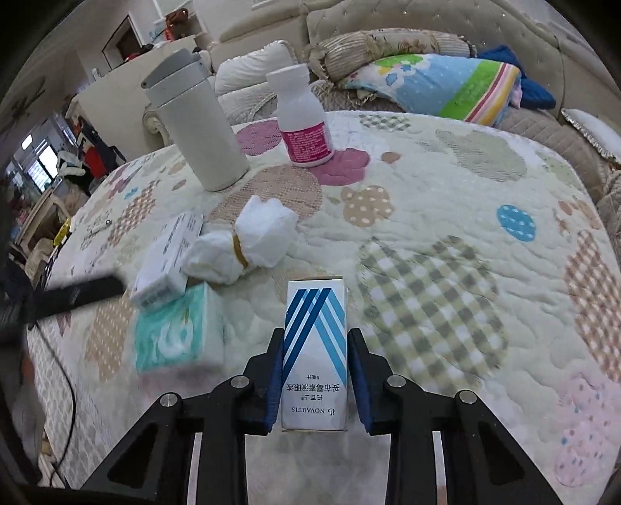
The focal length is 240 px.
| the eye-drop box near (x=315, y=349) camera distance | 10 centimetres |
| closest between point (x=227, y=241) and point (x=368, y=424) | point (x=368, y=424) |
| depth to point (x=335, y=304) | 11 centimetres |
